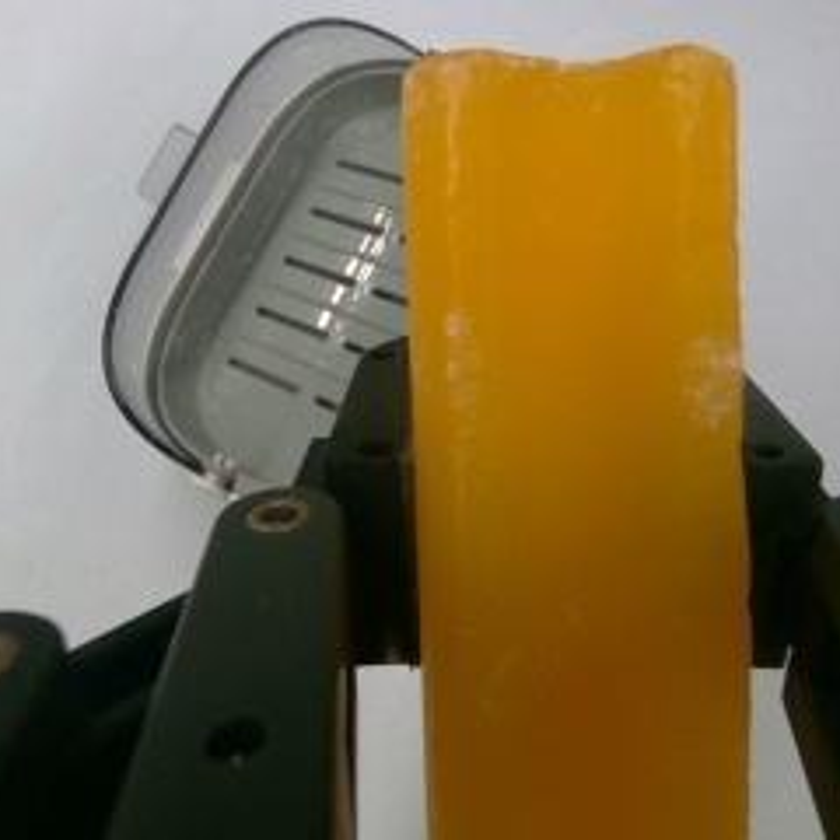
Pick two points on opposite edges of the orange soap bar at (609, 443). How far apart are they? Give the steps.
True span ≈ 3.4 cm
Endpoints: (415, 449), (744, 440)
Span in the image = √((744 - 415)² + (449 - 440)²) = 329 px
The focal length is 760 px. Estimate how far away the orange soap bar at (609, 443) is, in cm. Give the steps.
Distance from the camera = focal length × true span / span in the image = 760 × 3.4 / 329 = 7.9 cm
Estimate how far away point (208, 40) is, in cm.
26.1
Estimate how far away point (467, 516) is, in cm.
7.7
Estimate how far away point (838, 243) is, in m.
0.24
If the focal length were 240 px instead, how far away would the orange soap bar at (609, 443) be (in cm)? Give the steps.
Distance from the camera = focal length × true span / span in the image = 240 × 3.4 / 329 = 2.5 cm
